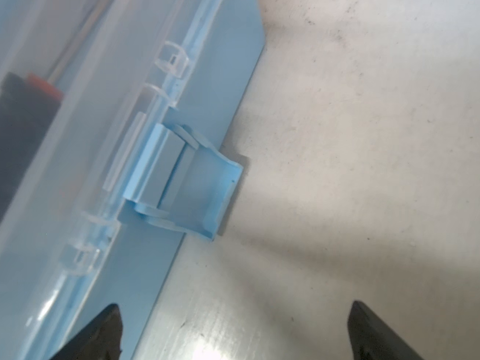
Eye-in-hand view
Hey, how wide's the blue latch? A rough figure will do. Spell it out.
Five centimetres.

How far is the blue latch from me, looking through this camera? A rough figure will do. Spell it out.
Thirteen centimetres.

